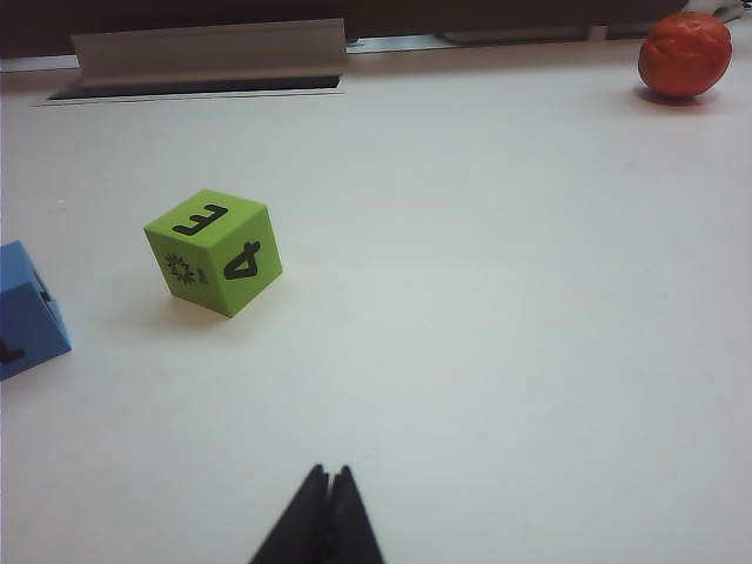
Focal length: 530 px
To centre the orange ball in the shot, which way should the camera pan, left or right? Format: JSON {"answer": "right"}
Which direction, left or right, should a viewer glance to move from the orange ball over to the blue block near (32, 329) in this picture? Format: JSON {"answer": "left"}
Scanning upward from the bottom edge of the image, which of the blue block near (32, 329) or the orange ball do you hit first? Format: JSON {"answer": "the blue block"}
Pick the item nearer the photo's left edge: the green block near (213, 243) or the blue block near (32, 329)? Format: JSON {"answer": "the blue block"}
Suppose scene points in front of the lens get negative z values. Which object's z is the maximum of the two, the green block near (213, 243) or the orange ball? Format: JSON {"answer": "the green block"}
